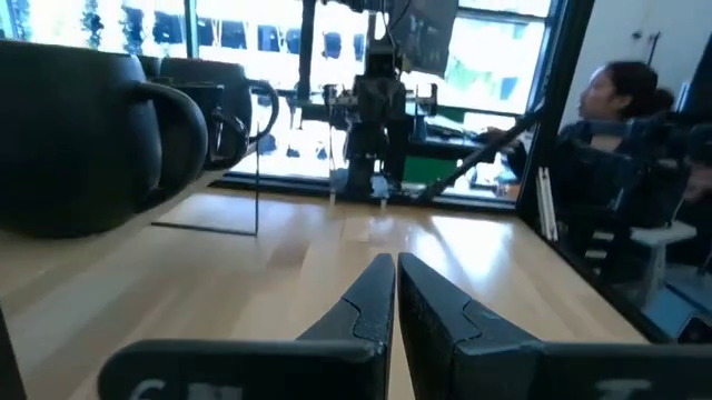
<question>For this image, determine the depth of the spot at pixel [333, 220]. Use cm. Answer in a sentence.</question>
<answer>The camera sees the spot at pixel [333, 220] at a depth of 66.5cm.</answer>
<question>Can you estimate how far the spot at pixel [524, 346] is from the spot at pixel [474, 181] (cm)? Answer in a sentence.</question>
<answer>The 3D distance between the spot at pixel [474, 181] and the spot at pixel [524, 346] comes to 86.6cm.</answer>
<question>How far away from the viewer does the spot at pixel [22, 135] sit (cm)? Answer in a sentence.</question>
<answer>The depth of the spot at pixel [22, 135] is 23.5cm.</answer>
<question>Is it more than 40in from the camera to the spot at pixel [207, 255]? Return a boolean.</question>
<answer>false</answer>
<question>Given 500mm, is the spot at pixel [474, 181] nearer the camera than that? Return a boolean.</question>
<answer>false</answer>
